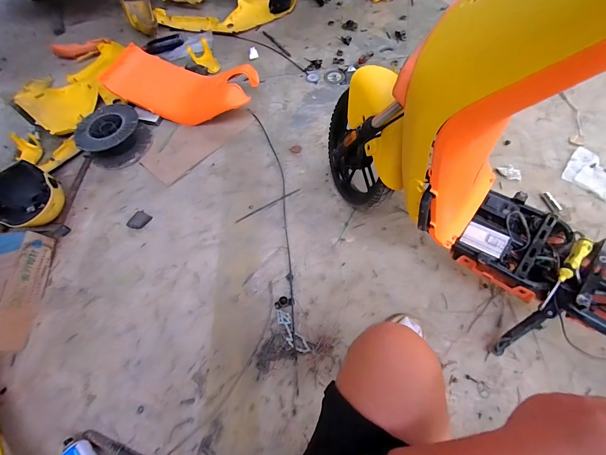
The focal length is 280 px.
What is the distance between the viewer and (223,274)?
38.07 inches

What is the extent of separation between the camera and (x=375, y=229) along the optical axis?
102.4 centimetres

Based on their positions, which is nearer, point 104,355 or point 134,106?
point 104,355

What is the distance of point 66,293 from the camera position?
3.115 feet

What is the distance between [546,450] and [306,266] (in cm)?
75.8

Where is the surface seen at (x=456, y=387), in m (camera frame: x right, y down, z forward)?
(0.433, 0.453, 0.790)

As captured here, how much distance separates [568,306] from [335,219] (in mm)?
672

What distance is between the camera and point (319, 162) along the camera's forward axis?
1.178m

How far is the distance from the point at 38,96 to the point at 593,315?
8.635ft

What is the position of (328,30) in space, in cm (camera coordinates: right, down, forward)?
(15.4, -117.8, 167.3)

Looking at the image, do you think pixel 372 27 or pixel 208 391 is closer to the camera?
pixel 208 391

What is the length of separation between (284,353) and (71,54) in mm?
2238

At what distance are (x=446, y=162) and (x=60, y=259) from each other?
4.166 feet

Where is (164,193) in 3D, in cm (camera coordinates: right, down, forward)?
(-58.3, -14.3, 117.4)

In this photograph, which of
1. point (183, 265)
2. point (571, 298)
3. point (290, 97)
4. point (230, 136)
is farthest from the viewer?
point (290, 97)

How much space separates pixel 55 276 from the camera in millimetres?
988

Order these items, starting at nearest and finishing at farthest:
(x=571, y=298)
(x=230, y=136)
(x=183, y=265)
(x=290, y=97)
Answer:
(x=571, y=298)
(x=183, y=265)
(x=230, y=136)
(x=290, y=97)

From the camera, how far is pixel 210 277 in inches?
38.02

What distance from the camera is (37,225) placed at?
1003mm

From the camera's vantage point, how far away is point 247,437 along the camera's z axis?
2.450 ft

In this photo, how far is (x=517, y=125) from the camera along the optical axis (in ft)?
4.031

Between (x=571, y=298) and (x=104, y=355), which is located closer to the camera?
(x=571, y=298)

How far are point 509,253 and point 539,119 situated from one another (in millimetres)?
914
